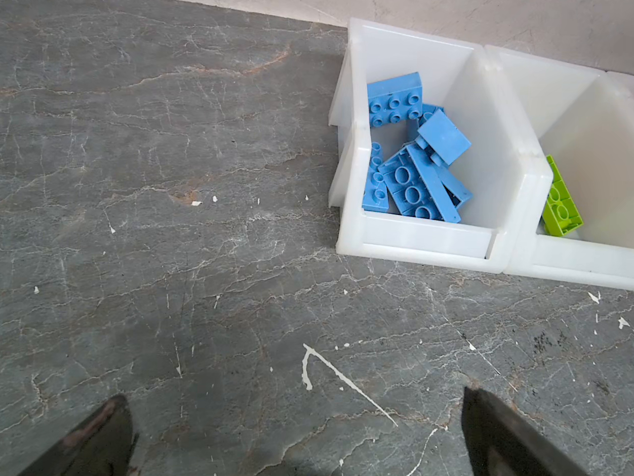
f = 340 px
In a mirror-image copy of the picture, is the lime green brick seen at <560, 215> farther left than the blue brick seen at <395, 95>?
yes
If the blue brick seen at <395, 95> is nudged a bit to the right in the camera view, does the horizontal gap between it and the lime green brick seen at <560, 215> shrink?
yes
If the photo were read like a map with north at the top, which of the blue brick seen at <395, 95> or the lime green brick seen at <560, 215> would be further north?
the blue brick
